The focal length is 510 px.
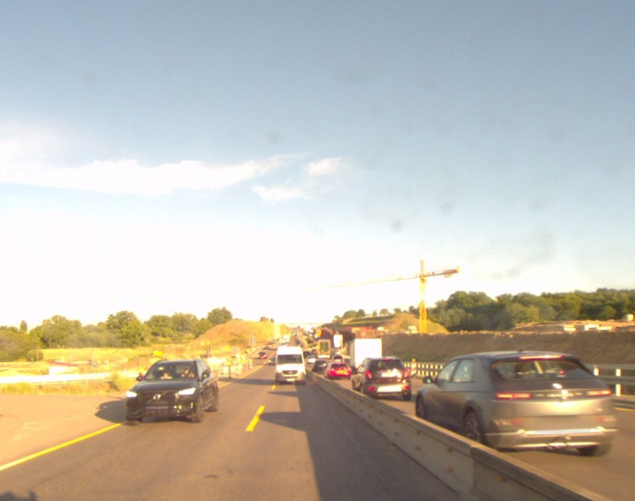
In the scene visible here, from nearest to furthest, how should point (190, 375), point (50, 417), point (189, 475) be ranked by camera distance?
point (189, 475), point (190, 375), point (50, 417)

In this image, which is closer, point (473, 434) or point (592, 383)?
point (592, 383)

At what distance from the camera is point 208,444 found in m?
9.85

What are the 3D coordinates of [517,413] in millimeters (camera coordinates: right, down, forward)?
(2368, 1917, 5924)

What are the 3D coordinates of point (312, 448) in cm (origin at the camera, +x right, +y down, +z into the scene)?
(-10, 372, 913)

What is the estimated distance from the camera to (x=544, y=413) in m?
5.74

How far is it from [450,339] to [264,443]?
59521mm

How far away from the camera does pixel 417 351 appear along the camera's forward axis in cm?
7196

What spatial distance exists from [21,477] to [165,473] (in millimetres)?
2329

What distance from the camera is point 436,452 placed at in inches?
235

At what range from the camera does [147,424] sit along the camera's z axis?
13.6m

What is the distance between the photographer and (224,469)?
7373 mm

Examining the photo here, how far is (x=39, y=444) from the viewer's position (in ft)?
34.3

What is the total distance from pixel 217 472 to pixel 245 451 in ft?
6.07

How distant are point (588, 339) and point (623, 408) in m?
33.4

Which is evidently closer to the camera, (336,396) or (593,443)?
(593,443)

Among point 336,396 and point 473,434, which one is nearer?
point 473,434

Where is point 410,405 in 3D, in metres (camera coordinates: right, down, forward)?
(3.15, 5.27, 16.95)

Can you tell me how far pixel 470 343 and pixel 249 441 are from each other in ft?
166

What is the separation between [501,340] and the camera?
164ft

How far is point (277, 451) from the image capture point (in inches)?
355

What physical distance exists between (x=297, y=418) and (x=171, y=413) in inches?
157

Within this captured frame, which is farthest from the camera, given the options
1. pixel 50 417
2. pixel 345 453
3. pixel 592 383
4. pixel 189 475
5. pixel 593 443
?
pixel 50 417
